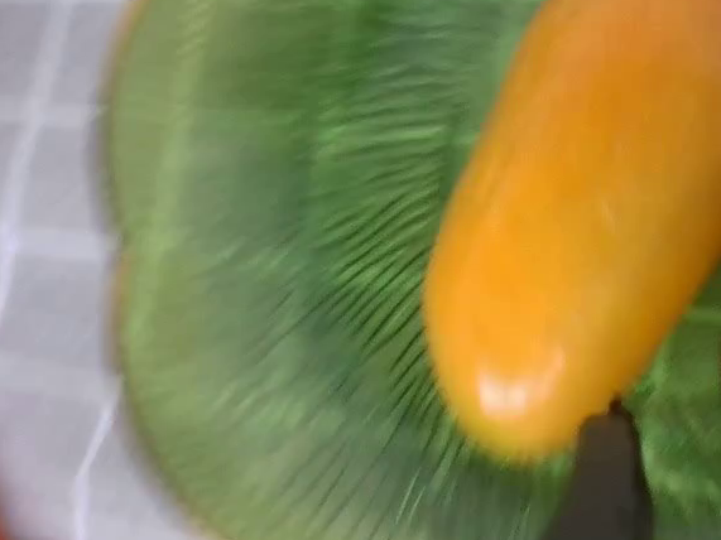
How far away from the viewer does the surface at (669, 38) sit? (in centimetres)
21.1cm from the camera.
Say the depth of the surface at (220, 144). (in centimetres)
Depth: 29.4cm.
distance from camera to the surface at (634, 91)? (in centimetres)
About 21.0cm from the camera.
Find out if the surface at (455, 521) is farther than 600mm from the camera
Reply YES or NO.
NO
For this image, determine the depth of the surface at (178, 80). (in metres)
About 0.291m from the camera.
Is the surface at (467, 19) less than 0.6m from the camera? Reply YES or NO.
YES
